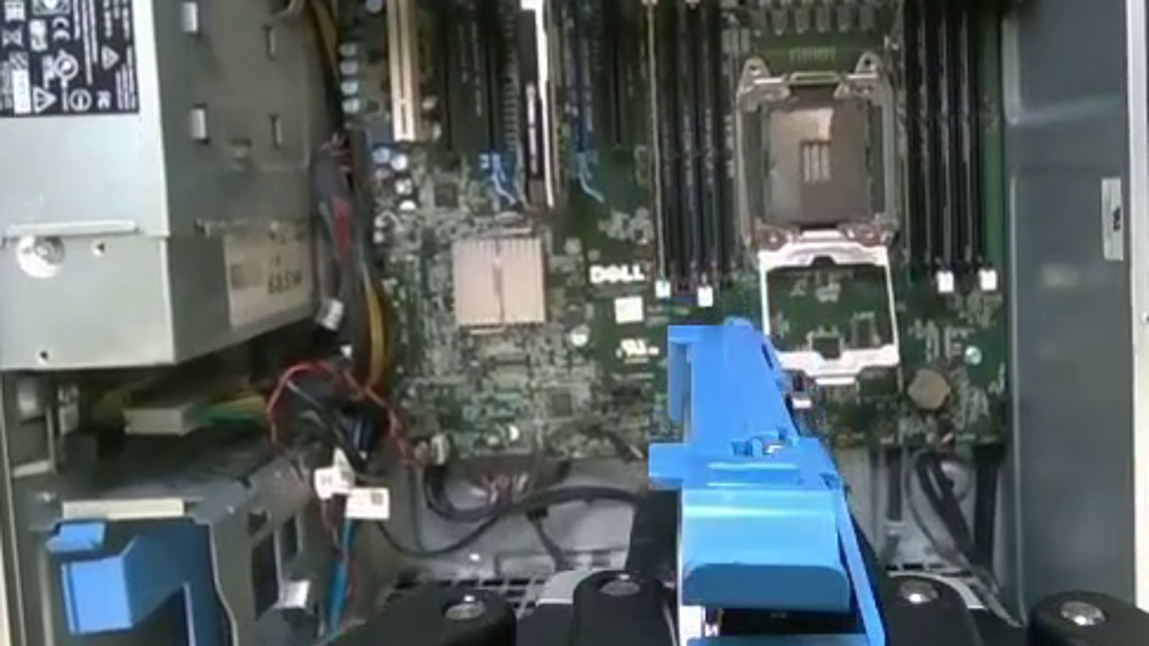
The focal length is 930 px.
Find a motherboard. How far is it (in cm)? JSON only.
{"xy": [692, 88], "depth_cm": 45.0}
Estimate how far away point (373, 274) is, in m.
0.392
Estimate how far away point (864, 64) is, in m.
0.450
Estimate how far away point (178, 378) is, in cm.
40.4
